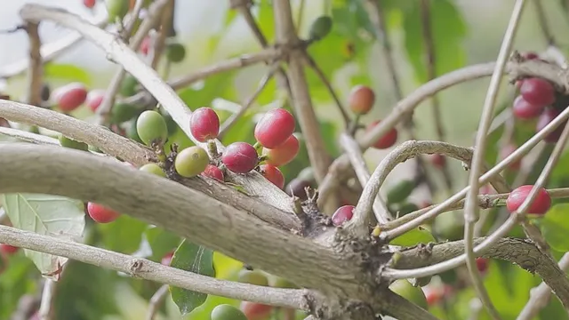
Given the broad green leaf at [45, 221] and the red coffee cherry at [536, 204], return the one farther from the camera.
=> My answer is the broad green leaf.
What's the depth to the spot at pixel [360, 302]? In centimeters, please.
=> It's about 36.5 centimeters away.
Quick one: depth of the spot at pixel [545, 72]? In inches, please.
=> I'd say 21.5 inches.
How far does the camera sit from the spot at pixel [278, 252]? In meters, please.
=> I'd say 0.352 meters.
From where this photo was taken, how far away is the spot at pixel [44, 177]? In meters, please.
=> The camera is 0.318 meters from the spot at pixel [44, 177].
